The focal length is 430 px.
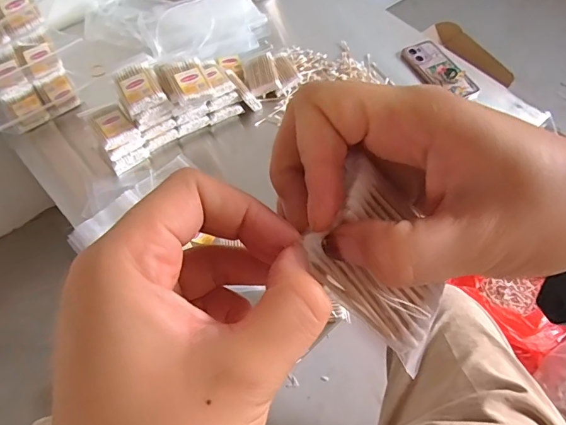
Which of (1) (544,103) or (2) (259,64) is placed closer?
(2) (259,64)

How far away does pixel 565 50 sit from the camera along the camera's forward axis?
1.47 m

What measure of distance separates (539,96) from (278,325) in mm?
1632

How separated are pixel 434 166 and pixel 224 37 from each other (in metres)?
0.76

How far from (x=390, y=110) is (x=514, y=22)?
1.96m

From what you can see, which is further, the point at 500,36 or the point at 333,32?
the point at 500,36

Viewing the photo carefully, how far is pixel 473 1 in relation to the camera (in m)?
1.77

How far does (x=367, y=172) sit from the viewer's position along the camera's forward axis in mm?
171

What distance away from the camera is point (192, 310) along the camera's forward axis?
13.3 centimetres

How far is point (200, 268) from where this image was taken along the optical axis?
0.17 metres

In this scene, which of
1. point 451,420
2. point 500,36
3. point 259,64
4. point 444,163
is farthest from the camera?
point 500,36

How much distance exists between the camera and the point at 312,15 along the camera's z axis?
1.02 m

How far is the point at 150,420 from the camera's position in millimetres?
112

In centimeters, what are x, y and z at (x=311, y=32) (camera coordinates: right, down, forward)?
(6.7, -42.8, 102.7)

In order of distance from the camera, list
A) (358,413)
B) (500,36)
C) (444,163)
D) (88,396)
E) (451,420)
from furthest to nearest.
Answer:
(500,36)
(358,413)
(451,420)
(444,163)
(88,396)

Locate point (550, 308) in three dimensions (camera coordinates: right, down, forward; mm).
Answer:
(146, 52, 236)

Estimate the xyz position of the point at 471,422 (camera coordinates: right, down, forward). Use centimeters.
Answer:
(19.6, 21.8, 45.0)

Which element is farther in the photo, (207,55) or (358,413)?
(358,413)

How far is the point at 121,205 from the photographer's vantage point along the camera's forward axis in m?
0.66

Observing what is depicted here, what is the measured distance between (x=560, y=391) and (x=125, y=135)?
3.097ft

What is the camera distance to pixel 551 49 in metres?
1.48

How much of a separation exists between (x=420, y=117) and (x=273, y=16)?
37.80 inches

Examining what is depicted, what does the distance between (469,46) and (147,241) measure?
1.46 m
